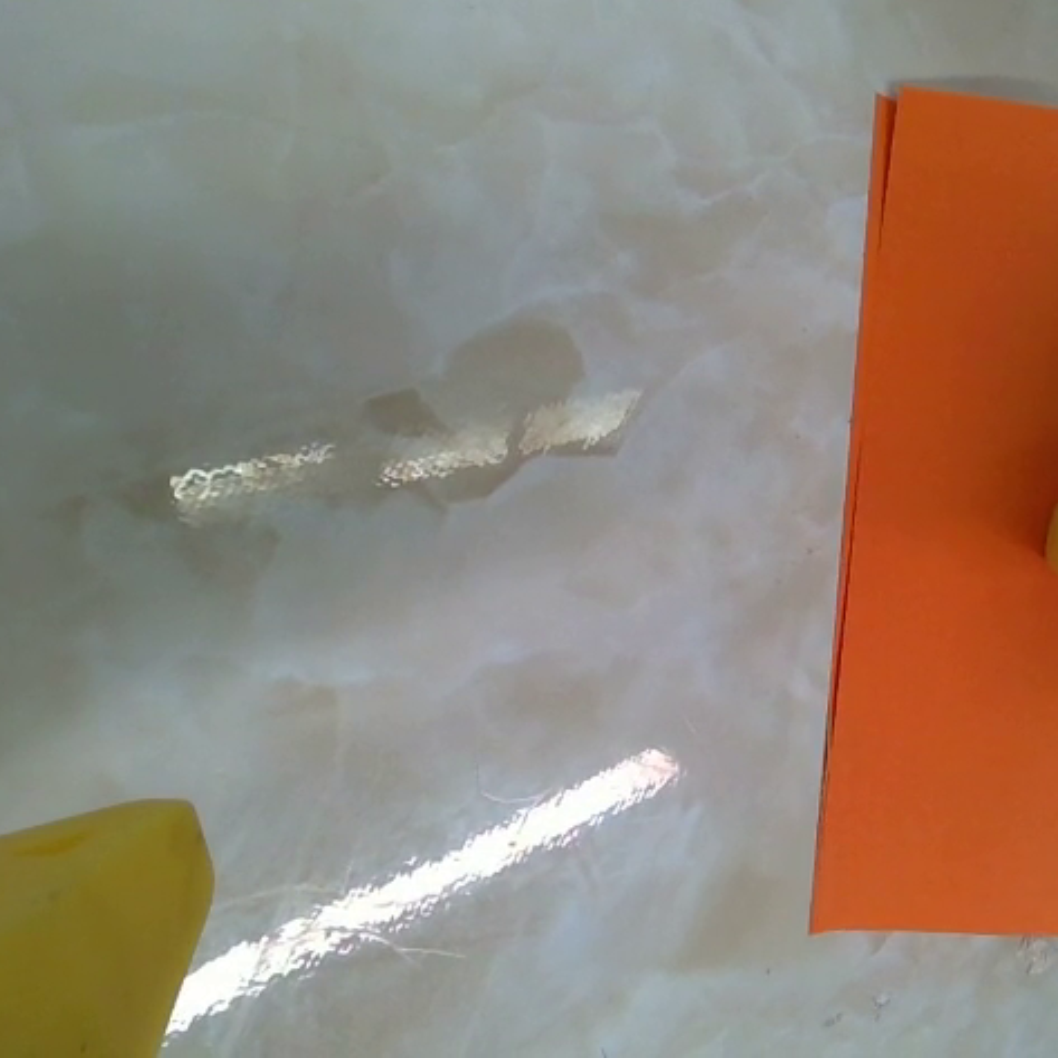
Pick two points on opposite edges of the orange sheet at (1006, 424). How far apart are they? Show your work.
True size ~ 21.3 cm
Opposite edges: (965, 930), (1032, 107)
Apparent size = sqrt((1032 - 965)**2 + (930 - 107)**2) = 826 px
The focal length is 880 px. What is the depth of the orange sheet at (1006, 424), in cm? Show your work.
Distance from the camera = focal length * true size / apparent size = 880 * 21.3 / 826 = 22.7 cm
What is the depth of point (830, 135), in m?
0.188
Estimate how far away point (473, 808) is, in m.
0.150
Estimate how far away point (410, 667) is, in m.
0.142
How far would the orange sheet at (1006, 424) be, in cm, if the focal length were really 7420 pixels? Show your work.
Distance from the camera = focal length * true size / apparent size = 7420 * 21.3 / 826 = 191.3 cm
